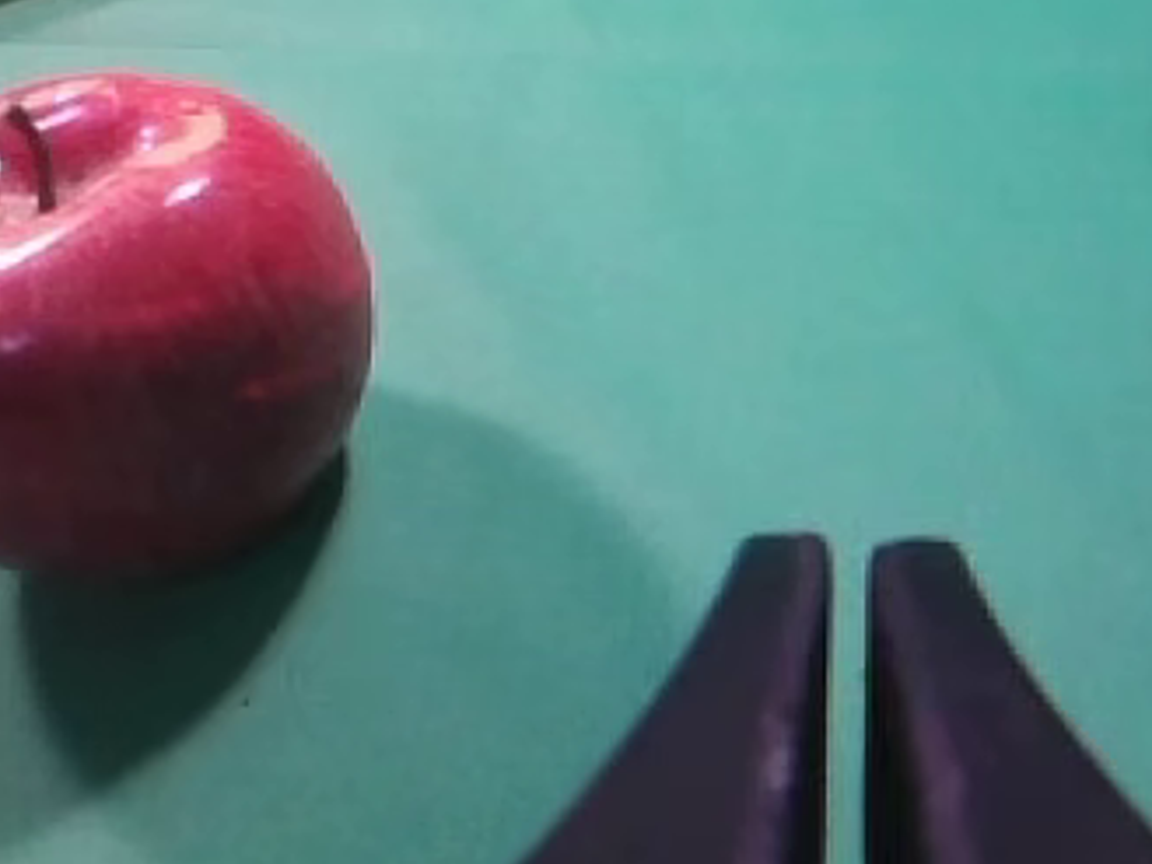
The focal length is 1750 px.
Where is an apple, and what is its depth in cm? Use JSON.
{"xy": [89, 316], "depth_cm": 24.5}
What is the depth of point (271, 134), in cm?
27.8
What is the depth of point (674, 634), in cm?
27.6
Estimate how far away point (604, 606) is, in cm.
28.1
